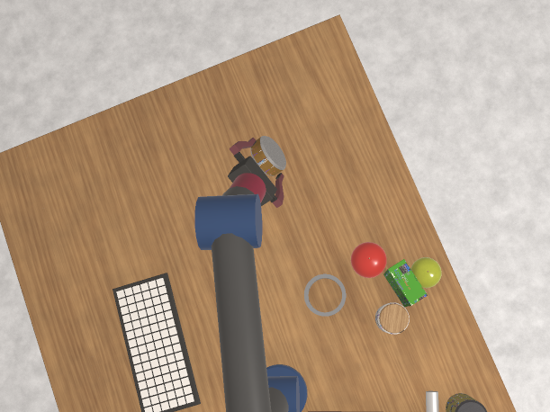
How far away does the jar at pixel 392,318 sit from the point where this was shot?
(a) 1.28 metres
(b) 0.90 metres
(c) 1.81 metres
(a) 1.28 metres
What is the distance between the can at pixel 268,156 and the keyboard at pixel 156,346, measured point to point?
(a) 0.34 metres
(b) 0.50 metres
(b) 0.50 metres
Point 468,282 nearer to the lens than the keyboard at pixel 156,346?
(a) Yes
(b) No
(b) No
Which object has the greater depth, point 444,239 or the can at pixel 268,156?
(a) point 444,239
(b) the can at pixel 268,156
(a) point 444,239
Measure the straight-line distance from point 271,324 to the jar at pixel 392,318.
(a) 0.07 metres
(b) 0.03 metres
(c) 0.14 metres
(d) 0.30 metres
(d) 0.30 metres
